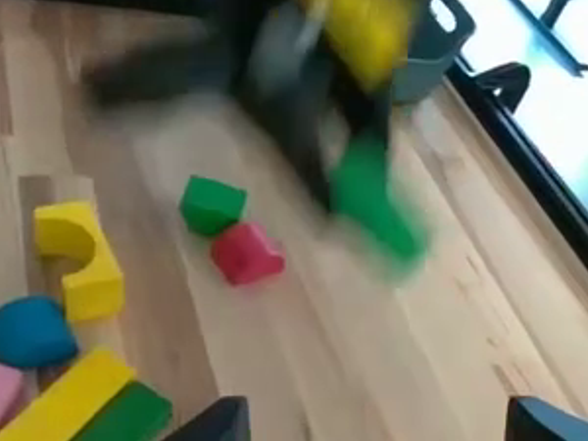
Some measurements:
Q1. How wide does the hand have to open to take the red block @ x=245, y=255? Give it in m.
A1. around 0.035 m

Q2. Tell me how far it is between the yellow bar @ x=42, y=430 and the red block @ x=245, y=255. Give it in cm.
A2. around 15.5 cm

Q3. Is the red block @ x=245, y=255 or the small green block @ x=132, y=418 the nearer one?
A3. the small green block

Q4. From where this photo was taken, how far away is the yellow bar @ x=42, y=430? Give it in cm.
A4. around 28.2 cm

